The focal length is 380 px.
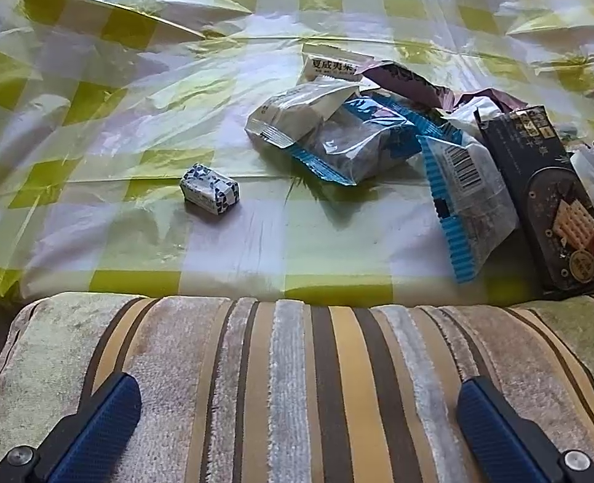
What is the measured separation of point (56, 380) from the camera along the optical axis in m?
0.119

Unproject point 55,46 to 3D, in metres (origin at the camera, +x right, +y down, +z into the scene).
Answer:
(-0.263, -0.219, 0.313)

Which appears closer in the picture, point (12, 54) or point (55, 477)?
point (55, 477)

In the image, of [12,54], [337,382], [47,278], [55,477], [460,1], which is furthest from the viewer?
[460,1]

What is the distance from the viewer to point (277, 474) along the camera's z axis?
0.091 metres

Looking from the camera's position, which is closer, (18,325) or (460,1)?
(18,325)

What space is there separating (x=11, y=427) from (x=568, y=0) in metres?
0.783

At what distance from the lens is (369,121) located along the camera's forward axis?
0.867 feet

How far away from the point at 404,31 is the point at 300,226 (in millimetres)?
353

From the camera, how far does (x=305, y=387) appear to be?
0.118 metres

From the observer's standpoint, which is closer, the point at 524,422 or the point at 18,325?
the point at 524,422

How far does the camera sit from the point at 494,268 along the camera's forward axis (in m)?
0.202

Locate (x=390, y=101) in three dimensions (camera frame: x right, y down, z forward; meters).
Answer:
(0.076, -0.115, 0.289)

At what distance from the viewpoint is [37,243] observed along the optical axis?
233 mm

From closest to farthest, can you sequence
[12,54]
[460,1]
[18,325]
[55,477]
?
1. [55,477]
2. [18,325]
3. [12,54]
4. [460,1]

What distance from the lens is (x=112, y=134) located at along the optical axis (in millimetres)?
311

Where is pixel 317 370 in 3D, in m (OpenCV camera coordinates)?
(0.007, 0.044, 0.124)

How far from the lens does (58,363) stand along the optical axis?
0.415ft

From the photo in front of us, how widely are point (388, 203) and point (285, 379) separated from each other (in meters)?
0.156

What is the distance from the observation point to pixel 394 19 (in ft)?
1.425

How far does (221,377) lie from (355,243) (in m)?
0.126

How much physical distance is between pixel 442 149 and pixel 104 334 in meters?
0.195

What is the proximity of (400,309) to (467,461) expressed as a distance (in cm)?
8.0
